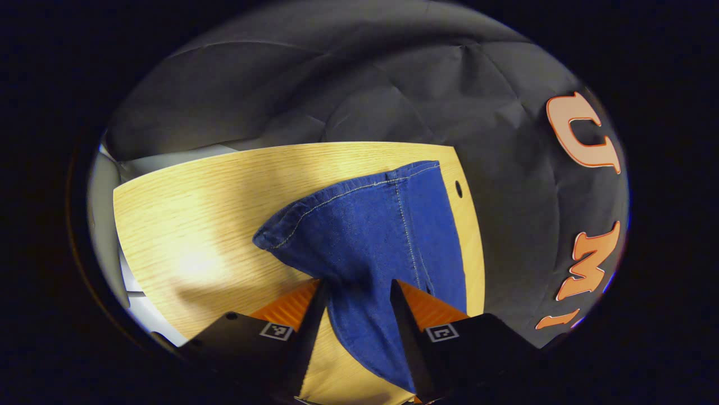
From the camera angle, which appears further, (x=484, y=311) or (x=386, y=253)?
(x=484, y=311)

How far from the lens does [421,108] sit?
54.9 centimetres

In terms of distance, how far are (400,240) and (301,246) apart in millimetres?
134

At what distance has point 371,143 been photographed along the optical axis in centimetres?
24.4

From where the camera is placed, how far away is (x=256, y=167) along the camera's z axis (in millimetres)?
135

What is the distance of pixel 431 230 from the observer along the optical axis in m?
0.288

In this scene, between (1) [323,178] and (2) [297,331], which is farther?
(1) [323,178]

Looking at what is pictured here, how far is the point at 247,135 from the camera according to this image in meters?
0.630

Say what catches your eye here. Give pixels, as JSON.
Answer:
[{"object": "wooden table", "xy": [197, 225]}]

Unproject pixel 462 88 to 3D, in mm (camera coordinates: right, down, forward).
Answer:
(361, -464, 417)

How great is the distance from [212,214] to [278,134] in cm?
77.2

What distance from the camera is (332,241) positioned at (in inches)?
6.27

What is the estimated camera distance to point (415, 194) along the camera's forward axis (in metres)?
0.275

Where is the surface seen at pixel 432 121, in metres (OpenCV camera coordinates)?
(0.279, -0.367, 0.576)

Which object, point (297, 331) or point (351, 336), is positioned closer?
point (297, 331)

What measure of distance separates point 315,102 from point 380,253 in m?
0.659

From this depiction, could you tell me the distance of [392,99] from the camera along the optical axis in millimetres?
545

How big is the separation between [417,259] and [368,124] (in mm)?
623
